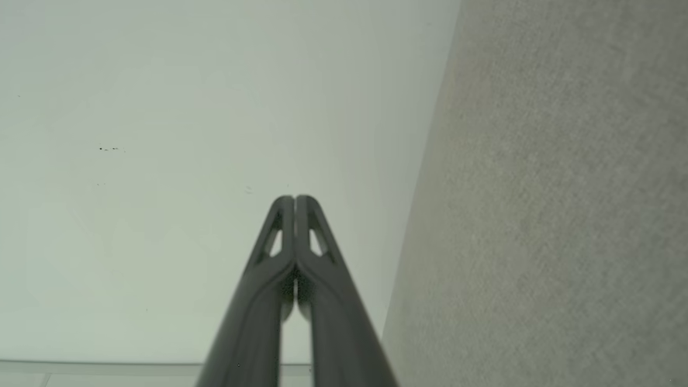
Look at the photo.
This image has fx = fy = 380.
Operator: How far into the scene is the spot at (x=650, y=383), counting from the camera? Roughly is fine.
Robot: 0.15 meters
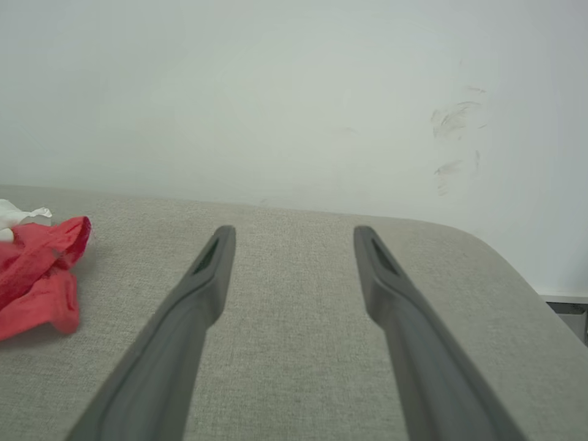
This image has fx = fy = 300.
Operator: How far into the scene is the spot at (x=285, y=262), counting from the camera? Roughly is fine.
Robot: 0.30 meters
